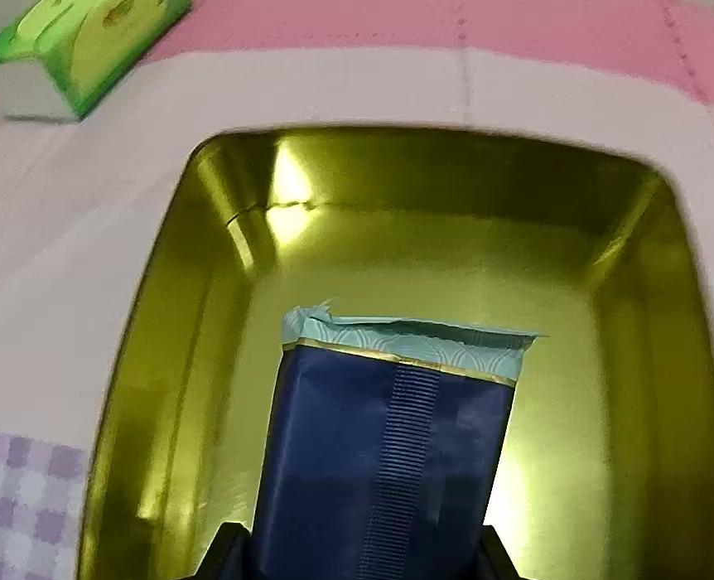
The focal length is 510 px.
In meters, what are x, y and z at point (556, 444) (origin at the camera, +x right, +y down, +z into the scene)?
(0.069, 0.051, 0.160)

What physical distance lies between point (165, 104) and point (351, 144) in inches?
6.06

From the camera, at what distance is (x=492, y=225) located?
0.207 metres

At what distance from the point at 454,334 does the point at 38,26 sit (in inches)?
12.51

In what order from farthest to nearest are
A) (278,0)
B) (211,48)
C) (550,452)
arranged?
(278,0), (211,48), (550,452)

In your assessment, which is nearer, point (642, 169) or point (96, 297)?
point (642, 169)

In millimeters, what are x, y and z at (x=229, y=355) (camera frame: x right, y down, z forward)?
(-48, 23, 185)

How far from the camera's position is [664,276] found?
0.526 feet

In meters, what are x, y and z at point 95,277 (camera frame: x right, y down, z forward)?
(-0.118, -0.010, 0.212)

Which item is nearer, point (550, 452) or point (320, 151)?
point (550, 452)

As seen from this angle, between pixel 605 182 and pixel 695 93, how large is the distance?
6.79 inches

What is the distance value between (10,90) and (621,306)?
1.232 feet

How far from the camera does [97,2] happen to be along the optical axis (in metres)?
0.254

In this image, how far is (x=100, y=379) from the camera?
18.5 centimetres

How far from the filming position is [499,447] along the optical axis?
103mm

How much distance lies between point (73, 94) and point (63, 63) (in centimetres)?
2.3

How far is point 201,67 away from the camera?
288 millimetres

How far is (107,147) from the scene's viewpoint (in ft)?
0.853

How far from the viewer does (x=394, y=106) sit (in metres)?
0.250

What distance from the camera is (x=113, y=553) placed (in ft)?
0.399

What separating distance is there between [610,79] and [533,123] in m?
0.078

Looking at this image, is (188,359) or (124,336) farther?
(188,359)

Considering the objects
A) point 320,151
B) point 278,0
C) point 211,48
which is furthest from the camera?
point 278,0
